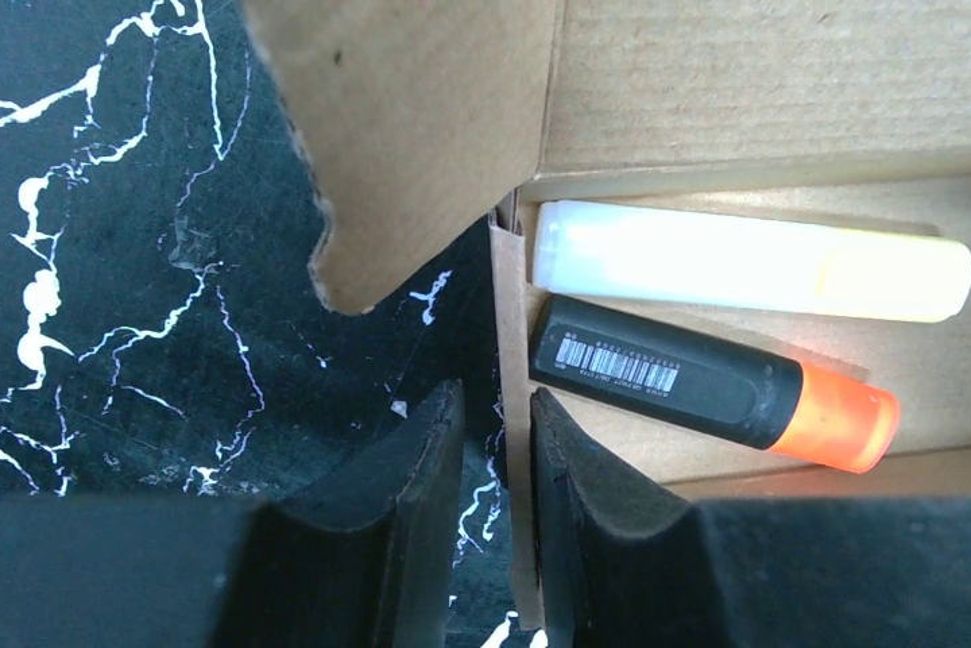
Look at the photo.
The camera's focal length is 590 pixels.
### Side offset from my fingertips to the orange cap?
right by 9.4 centimeters

### Tell me the gap between the fingertips and the box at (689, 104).
8.8 centimeters

### If I'm looking through this camera, how far away is the orange cap?
15.8 centimeters

